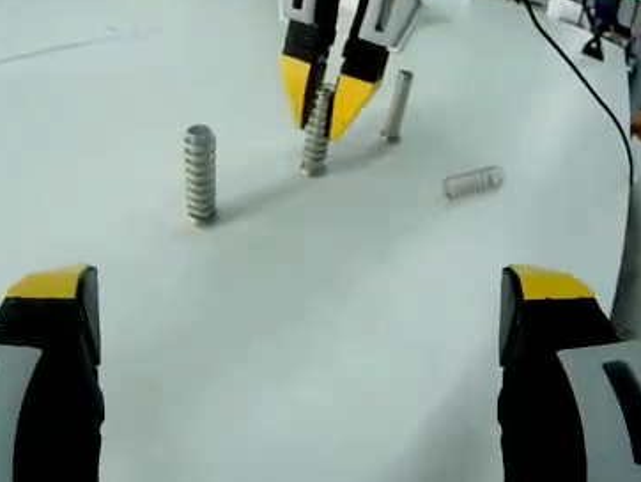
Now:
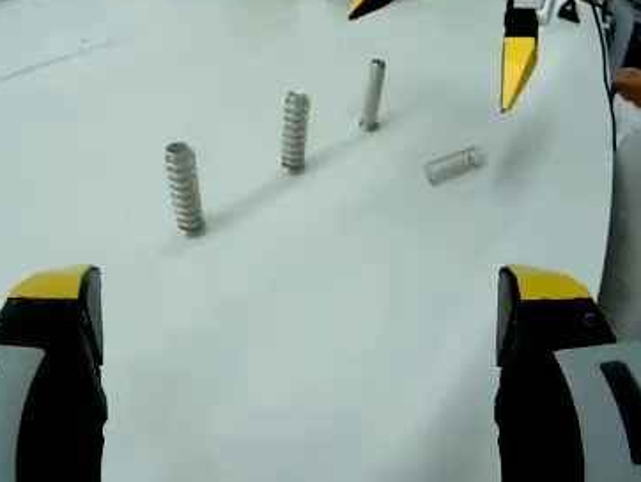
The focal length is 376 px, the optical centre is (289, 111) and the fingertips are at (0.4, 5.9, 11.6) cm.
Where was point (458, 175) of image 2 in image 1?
[476, 193]
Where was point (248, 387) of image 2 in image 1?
[248, 385]
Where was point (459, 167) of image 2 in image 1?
[477, 185]
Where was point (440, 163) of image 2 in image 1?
[458, 179]
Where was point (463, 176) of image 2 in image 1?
[480, 194]
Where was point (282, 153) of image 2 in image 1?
[302, 156]
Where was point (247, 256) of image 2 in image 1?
[257, 251]
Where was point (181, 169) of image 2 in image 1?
[200, 152]
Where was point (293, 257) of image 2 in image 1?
[304, 257]
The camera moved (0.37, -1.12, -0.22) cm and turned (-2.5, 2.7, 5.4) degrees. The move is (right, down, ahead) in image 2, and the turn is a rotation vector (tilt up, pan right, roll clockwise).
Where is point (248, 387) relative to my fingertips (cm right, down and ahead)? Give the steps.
Match in image 1: (248, 385)
Lens distortion: too large to triangulate
Estimated depth ≈ 12.7 cm
Right of the camera ≈ -1.7 cm
Down from the camera ≈ 11.7 cm
From the fingertips = (right, down, depth) - fingertips = (-1.7, 11.7, 12.7) - (0.4, 5.9, 11.6) = (-2.1, 5.8, 1.1) cm
Between the fingers? no
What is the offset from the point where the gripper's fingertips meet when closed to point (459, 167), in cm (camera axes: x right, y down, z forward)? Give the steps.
Match in image 1: (477, 185)
Lens distortion: too large to triangulate
Estimated depth ≈ 25.3 cm
Right of the camera ≈ 12.4 cm
Down from the camera ≈ 4.1 cm
From the fingertips = (right, down, depth) - fingertips = (12.4, 4.1, 25.3) - (0.4, 5.9, 11.6) = (12.0, -1.8, 13.7) cm
Between the fingers? no
